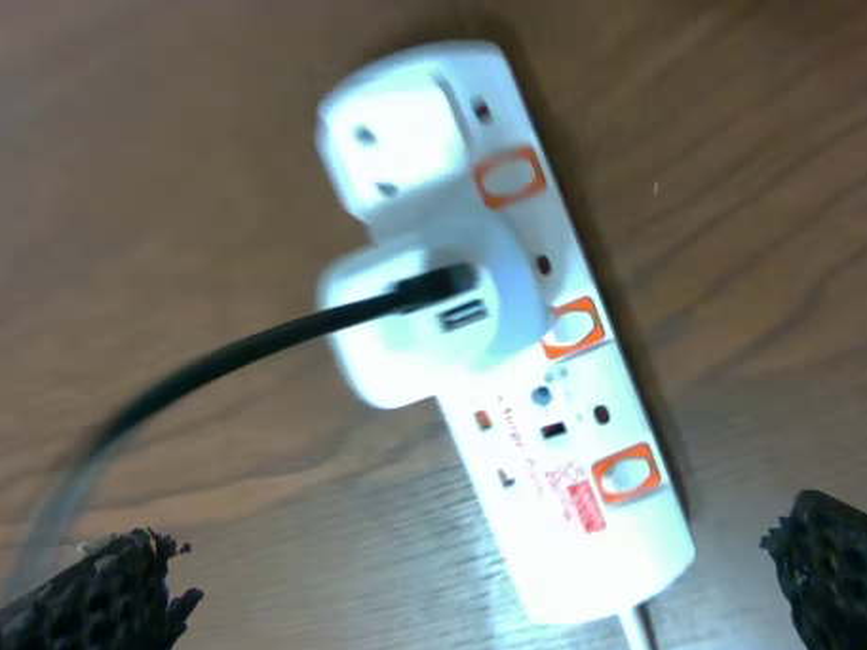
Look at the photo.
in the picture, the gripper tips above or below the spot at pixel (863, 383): below
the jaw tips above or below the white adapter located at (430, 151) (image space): below
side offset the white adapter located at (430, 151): 7 mm left
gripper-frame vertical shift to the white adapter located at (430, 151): 44 mm up
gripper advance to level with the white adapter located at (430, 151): 135 mm
